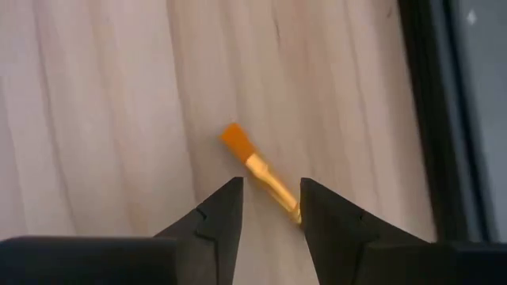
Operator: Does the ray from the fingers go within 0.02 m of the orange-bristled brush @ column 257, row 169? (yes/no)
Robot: Yes
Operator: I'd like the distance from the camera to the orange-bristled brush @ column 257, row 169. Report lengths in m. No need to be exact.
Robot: 0.12
